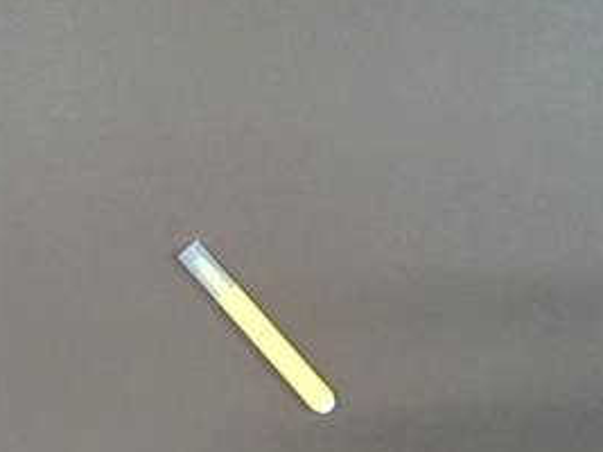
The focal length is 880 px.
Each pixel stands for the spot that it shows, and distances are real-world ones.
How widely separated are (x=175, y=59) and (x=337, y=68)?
3.61 inches

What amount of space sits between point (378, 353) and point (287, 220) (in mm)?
99

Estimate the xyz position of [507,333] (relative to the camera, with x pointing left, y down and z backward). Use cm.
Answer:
(-12.2, 6.6, -55.4)

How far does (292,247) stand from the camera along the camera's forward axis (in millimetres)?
527

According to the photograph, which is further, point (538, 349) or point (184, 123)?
point (538, 349)

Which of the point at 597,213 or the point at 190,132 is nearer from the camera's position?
the point at 190,132

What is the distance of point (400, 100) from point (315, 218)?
0.081m

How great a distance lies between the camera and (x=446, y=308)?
546 millimetres

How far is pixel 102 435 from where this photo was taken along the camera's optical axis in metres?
0.523

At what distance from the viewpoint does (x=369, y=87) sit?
0.523 m

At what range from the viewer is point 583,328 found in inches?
22.08

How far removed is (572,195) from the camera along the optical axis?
0.549 m

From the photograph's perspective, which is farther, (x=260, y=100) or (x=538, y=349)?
(x=538, y=349)

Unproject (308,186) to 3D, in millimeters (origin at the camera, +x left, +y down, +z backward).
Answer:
(-2, -22, -525)

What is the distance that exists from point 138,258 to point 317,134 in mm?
125

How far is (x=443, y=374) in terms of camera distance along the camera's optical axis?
21.71 inches

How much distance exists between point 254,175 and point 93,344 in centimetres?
13.9

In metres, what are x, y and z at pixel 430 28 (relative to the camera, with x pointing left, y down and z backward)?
(-0.068, -0.108, -0.525)

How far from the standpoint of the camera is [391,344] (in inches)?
21.40

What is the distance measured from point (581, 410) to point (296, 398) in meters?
0.176

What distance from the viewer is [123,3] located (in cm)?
49.6
